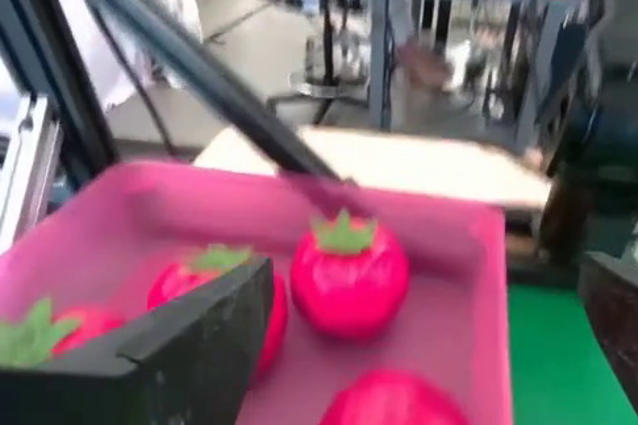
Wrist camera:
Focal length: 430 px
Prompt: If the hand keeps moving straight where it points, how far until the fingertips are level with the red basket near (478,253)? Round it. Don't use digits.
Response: Six inches

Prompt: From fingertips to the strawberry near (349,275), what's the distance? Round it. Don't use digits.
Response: Five inches

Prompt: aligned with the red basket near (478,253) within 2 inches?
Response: Nope

